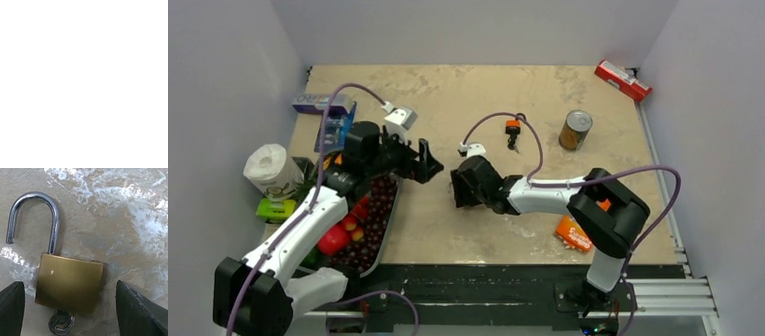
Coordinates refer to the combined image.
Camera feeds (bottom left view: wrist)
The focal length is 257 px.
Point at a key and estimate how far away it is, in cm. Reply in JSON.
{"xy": [61, 324], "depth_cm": 16.3}
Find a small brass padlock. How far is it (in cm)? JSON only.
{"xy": [70, 285], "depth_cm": 15.0}
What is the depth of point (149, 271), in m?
0.149
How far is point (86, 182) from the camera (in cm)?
14.9
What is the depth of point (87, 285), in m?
0.149
